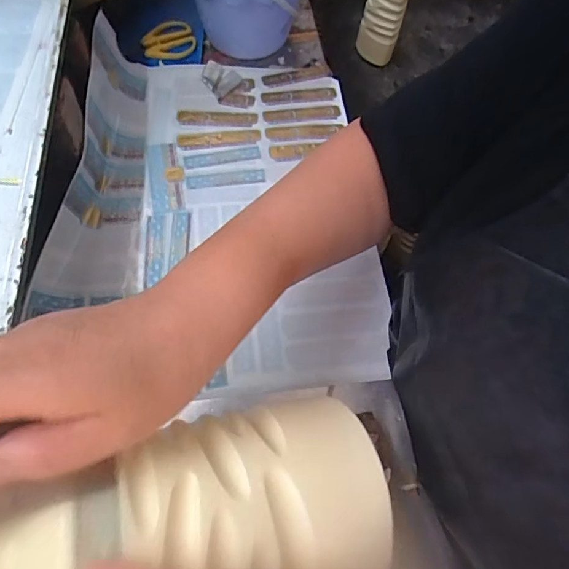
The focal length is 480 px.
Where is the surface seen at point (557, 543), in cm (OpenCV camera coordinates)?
(12.9, 12.1, 23.1)

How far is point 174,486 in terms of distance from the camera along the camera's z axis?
238mm

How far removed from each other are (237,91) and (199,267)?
1.254ft

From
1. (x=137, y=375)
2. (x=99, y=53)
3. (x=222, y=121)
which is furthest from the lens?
(x=222, y=121)

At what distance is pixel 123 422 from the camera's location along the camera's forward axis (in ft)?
0.69

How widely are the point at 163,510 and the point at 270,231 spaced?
0.498ft

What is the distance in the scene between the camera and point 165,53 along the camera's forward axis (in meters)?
0.58

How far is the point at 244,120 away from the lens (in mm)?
550

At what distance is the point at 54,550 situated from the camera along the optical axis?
217 mm

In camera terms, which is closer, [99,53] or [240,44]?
[99,53]

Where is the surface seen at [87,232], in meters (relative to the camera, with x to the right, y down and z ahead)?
(-0.190, -0.051, 0.462)

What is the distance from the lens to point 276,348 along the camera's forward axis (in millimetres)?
426

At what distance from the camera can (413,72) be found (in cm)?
97.8

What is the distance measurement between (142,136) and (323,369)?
0.33 m

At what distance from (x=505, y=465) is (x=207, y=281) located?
18.1 cm

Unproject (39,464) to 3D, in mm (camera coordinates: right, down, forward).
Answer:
(-101, 74, 205)

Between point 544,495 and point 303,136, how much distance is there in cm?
42.2

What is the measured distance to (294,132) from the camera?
543 millimetres

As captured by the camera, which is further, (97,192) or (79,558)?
(97,192)

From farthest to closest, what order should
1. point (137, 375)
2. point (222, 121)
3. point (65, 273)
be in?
point (222, 121) > point (65, 273) > point (137, 375)

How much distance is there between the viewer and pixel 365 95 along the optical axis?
974 mm

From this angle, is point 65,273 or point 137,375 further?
point 65,273

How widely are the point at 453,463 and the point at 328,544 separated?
8.8 centimetres
